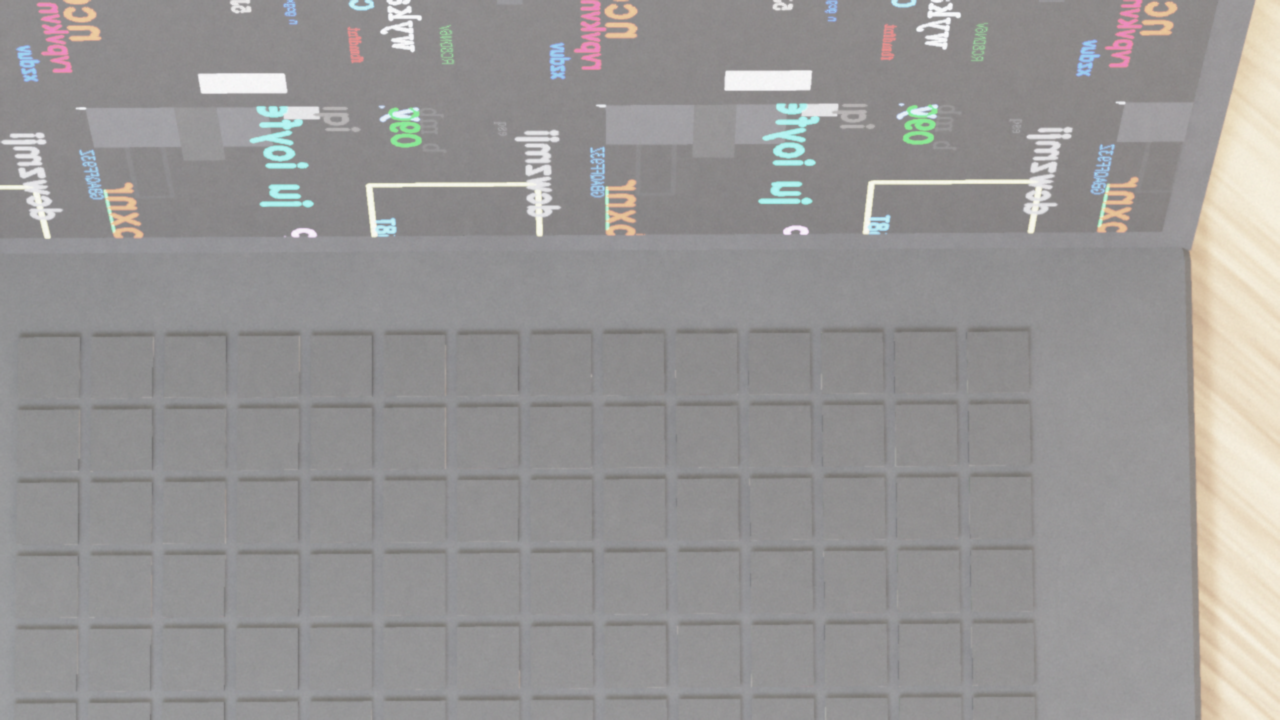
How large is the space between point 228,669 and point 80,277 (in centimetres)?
11.0

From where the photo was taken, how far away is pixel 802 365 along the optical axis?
107.0cm

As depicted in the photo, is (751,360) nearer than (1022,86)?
No

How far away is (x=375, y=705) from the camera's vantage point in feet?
3.477

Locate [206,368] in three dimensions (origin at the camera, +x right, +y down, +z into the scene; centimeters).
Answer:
(-11.3, 0.2, 106.9)

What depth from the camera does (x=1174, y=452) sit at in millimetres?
1069

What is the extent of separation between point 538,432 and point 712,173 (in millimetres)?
85

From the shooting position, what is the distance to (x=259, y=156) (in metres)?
1.028

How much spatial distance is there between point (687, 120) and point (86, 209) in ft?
0.522

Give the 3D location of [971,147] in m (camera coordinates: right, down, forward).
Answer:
(0.083, -0.053, 1.027)

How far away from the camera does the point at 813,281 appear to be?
3.522ft

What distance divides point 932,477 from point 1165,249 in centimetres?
8.6

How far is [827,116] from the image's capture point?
3.323ft

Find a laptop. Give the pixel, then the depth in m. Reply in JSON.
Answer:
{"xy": [603, 357], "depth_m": 1.070}

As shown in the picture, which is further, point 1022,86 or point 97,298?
point 97,298

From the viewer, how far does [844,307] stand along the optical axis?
1073 mm

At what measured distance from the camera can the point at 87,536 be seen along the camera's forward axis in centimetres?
106.4
